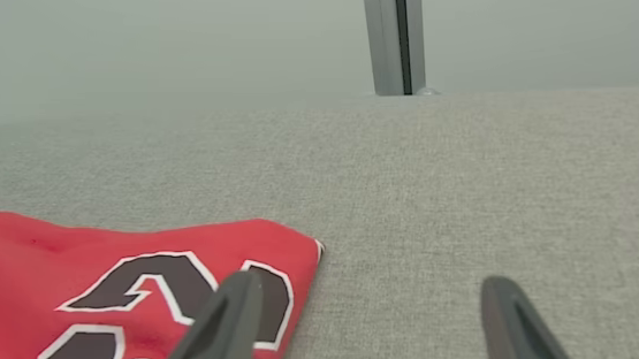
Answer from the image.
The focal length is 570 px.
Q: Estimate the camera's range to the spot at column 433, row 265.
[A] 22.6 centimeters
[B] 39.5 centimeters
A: [A] 22.6 centimeters
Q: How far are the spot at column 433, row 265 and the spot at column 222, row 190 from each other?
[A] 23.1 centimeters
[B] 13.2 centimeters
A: [B] 13.2 centimeters
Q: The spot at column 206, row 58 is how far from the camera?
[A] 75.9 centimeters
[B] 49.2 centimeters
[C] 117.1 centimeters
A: [A] 75.9 centimeters
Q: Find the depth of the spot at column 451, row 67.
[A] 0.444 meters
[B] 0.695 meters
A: [B] 0.695 meters
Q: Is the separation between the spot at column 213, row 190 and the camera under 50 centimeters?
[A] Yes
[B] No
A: [A] Yes
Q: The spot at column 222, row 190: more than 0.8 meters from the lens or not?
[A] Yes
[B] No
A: [B] No
